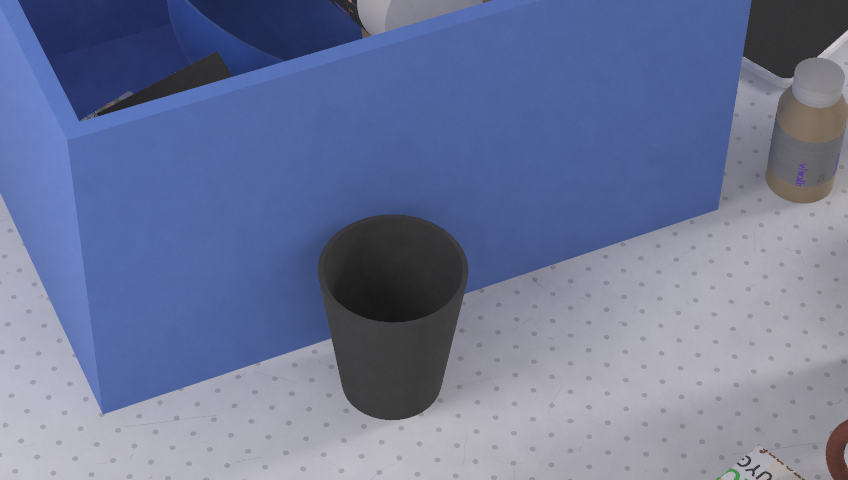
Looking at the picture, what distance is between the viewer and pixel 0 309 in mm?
1398

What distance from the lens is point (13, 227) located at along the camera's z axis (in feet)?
4.74

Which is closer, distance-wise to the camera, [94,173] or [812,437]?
[94,173]

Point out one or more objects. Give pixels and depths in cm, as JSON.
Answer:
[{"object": "bottle", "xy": [808, 133], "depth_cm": 142.5}]

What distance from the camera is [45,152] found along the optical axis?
1.26m

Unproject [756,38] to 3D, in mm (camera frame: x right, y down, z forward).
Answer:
(218, -132, 1558)

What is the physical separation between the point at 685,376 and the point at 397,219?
19.6cm

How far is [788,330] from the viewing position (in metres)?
1.40

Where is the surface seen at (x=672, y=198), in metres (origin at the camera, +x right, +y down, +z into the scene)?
(0.150, -0.025, 1.436)

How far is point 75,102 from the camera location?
151.3cm

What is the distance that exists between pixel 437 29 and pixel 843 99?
30.8 centimetres

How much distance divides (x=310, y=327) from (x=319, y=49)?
0.694ft

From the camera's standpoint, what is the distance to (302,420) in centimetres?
134.7

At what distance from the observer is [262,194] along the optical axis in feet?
4.18

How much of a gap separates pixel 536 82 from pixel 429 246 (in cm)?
11.0

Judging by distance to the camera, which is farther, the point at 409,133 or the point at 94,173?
the point at 409,133

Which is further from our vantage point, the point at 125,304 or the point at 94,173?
the point at 125,304

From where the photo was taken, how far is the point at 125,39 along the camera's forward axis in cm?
155.4
